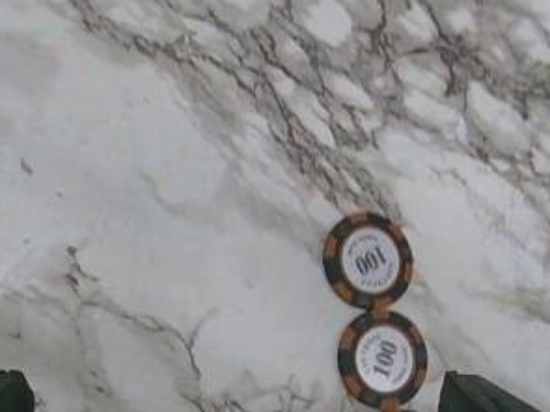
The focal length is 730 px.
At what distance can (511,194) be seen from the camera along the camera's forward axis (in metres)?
0.334

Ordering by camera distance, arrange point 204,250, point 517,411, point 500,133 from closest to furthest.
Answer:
point 517,411 → point 204,250 → point 500,133

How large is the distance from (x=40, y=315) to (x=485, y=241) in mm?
190

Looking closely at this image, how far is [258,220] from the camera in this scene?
0.935 ft

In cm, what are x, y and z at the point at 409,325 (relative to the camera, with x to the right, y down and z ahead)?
(5.5, 4.9, 29.6)

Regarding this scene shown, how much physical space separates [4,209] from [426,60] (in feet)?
0.626

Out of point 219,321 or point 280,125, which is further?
point 280,125

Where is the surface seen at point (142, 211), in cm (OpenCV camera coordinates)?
(-4.8, 0.2, 26.9)

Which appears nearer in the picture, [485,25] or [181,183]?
[181,183]

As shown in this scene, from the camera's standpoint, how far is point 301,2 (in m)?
0.316

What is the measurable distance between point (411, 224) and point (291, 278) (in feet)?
0.199

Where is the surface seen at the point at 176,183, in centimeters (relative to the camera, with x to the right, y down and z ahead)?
(-3.7, -0.8, 27.7)

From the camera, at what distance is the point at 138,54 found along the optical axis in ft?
0.930

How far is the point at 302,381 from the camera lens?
27.6 cm

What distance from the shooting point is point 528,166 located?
1.121ft

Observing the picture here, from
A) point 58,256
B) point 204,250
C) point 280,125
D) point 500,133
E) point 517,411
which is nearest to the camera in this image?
point 517,411

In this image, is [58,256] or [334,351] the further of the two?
[334,351]

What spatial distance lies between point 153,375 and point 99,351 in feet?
0.069

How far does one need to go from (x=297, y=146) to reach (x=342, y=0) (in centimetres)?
7.0

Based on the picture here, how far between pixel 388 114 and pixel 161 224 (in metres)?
0.112

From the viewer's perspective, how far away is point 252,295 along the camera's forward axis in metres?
0.277

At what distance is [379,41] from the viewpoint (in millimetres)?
326

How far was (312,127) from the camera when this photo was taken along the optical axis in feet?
0.997
